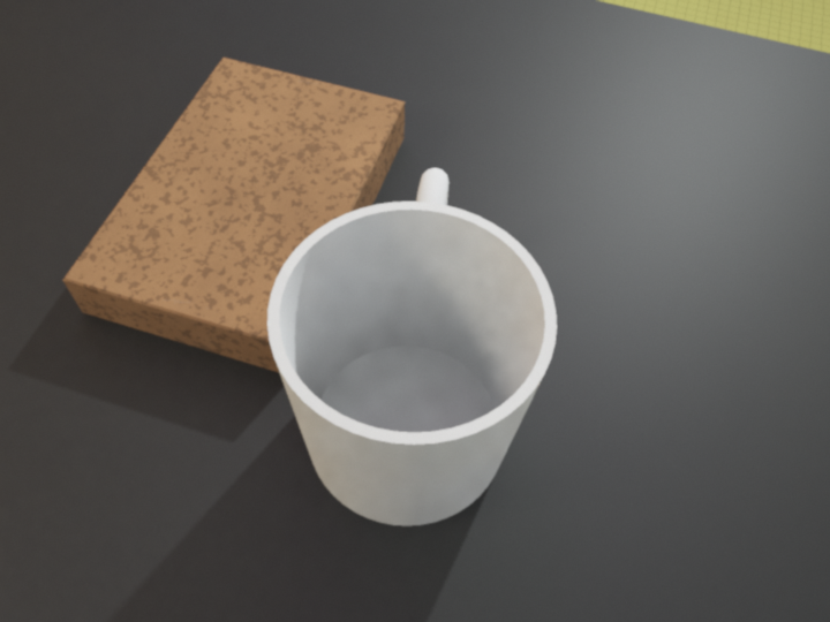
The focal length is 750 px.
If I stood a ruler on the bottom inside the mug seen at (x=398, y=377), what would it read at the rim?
around 7.7 cm
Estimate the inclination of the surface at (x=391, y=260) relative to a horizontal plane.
around 87°
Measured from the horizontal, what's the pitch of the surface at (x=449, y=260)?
around 87°
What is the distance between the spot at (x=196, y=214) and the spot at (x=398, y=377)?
around 10.6 cm
